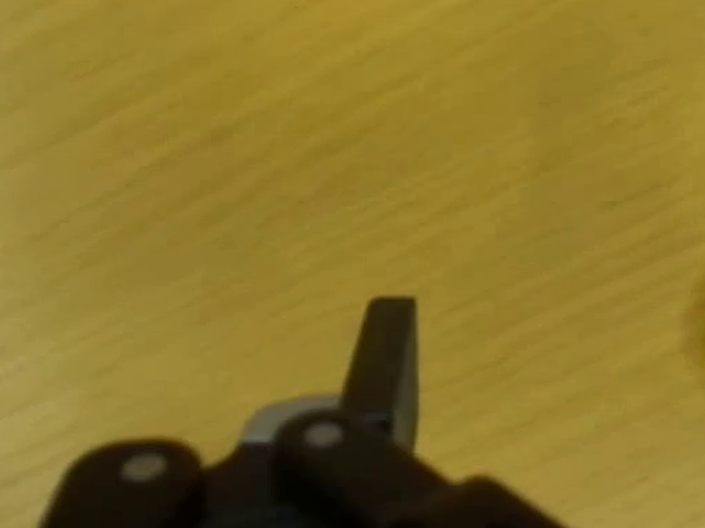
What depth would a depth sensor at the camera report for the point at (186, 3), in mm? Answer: 186 mm, roughly.
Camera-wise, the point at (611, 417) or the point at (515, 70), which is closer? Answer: The nearer one is the point at (515, 70).
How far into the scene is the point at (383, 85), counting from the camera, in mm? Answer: 191 mm or so.
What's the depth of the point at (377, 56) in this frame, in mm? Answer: It's about 188 mm away.
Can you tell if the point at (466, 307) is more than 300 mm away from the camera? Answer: No.
